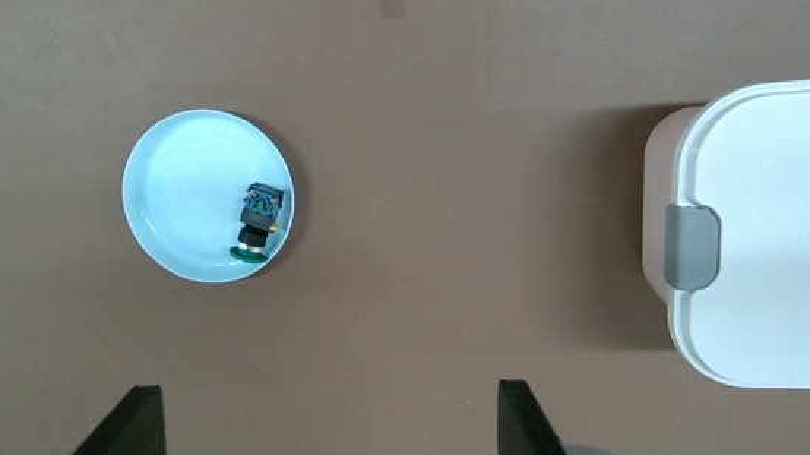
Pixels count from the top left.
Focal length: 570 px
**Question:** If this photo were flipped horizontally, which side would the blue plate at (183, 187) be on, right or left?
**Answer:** Right

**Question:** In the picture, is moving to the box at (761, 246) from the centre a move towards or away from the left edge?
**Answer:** Away from

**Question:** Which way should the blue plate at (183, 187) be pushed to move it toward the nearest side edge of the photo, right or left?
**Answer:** Left

